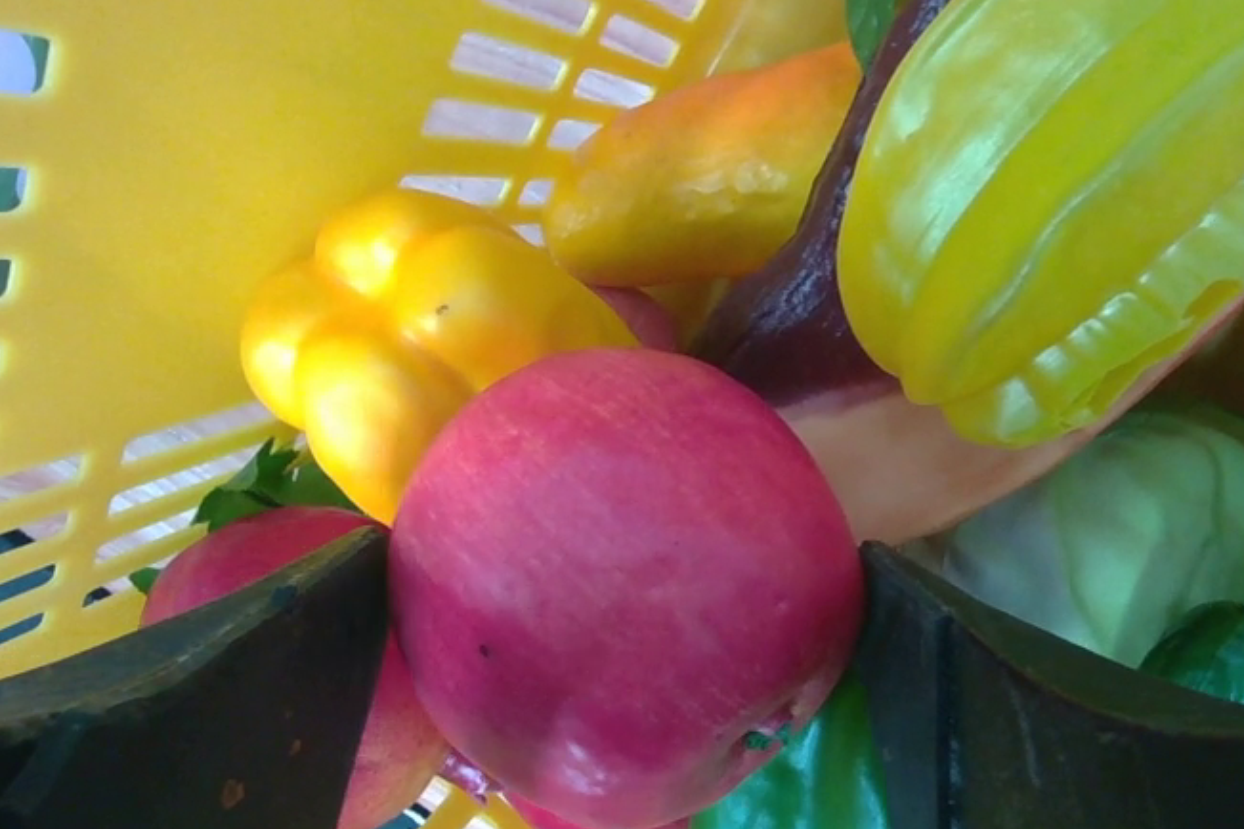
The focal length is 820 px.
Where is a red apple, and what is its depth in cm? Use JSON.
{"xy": [612, 589], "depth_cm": 10.8}
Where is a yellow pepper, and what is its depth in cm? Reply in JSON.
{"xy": [402, 323], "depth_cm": 14.3}
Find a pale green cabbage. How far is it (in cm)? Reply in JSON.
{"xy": [1147, 533], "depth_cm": 16.8}
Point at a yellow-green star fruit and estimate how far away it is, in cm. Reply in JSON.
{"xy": [1109, 190], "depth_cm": 10.4}
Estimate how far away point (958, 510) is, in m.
0.17
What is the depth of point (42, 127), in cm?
11.1
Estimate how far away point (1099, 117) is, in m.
0.10
